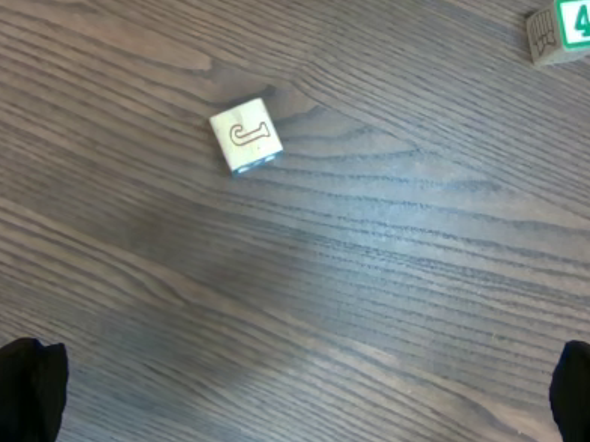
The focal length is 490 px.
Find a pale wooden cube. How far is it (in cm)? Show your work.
Pixel: (244, 128)
Endpoints: (234, 107), (258, 164)
Apparent size = sqrt((258 - 234)**2 + (164 - 107)**2) = 62 px
True size ~ 3.2 cm
Distance = focal length * true size / apparent size = 490 * 3.2 / 62 = 25.3 cm
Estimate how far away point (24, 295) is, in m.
0.275
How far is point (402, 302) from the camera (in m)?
0.287
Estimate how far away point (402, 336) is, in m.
0.286
